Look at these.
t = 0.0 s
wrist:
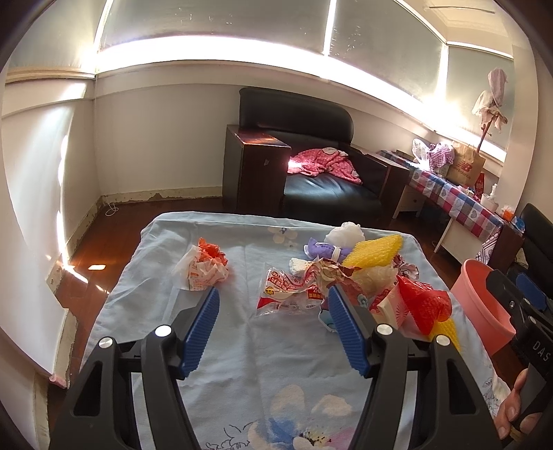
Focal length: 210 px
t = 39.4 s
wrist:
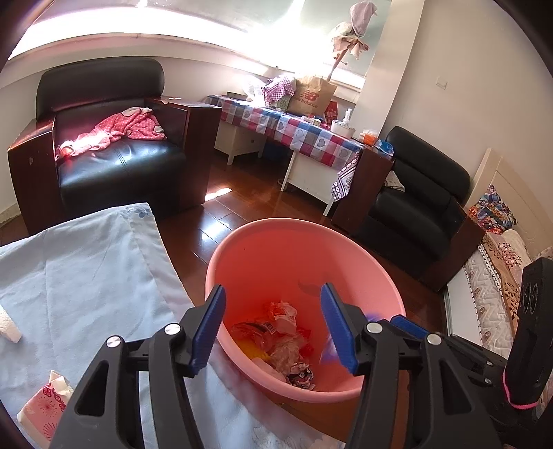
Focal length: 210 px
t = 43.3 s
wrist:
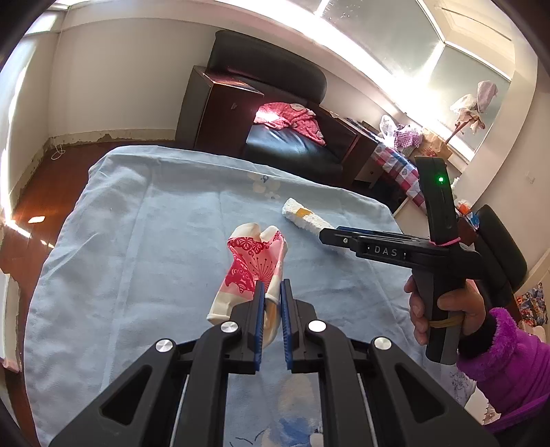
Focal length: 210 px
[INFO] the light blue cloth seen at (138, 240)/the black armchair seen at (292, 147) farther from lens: the black armchair
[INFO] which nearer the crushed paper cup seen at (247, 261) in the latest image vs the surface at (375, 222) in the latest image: the crushed paper cup seen at (247, 261) in the latest image
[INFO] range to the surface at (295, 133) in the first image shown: 1174mm
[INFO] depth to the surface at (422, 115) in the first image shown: 1494mm
